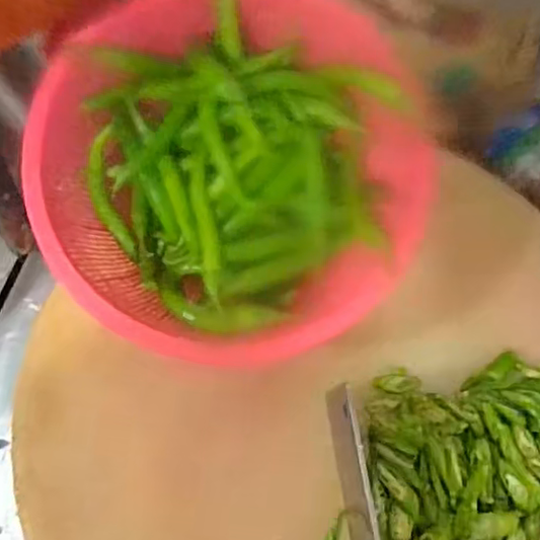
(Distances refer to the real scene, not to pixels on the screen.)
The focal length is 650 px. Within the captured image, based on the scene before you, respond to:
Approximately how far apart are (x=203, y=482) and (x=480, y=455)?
0.203 meters

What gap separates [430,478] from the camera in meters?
0.452

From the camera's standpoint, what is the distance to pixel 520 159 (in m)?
0.523

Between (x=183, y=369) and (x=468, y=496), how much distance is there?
0.224 metres

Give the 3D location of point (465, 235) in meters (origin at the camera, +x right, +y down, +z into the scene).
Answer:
(0.151, -0.027, 0.498)

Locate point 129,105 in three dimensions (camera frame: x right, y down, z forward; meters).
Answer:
(-0.103, -0.120, 0.478)

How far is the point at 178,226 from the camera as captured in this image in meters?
0.478

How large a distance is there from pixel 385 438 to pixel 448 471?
0.049 m

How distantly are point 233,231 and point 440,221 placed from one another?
0.159 meters

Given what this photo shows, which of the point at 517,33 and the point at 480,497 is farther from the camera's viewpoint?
the point at 517,33

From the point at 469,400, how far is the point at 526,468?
0.061 meters

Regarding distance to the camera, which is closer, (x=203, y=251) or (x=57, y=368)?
(x=203, y=251)

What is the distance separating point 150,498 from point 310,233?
229 mm

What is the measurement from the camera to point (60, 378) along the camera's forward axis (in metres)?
0.500

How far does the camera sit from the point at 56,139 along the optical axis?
45.7 cm

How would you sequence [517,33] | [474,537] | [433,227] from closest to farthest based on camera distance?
[474,537] → [433,227] → [517,33]

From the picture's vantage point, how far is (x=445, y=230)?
0.496m

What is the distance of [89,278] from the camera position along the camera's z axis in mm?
439

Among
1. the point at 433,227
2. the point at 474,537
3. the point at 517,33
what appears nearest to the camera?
the point at 474,537

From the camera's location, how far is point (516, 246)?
50.1 cm

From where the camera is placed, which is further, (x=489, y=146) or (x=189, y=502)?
(x=489, y=146)

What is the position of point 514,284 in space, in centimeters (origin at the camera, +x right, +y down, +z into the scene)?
(19.1, 1.1, 50.4)

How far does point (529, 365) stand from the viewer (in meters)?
0.503
